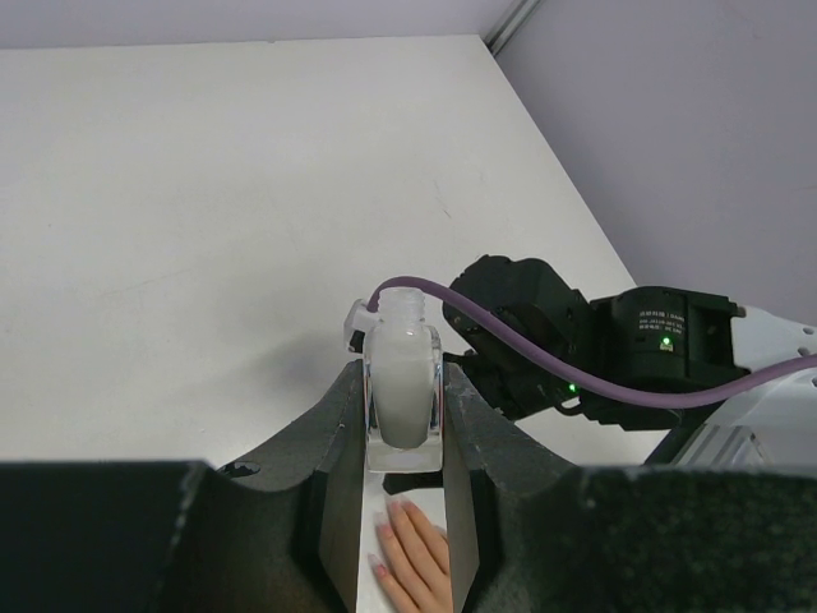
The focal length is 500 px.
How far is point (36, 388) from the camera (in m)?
0.37
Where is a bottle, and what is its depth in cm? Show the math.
Pixel: (401, 348)
Endpoints: (402, 289), (402, 471)
Span in the image = 471 - 289 = 182 px
True span ≈ 4.9 cm
Distance from the camera = focal length × true span / span in the image = 500 × 4.9 / 182 = 13.5 cm
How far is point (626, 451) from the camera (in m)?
0.65
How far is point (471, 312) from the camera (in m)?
0.28
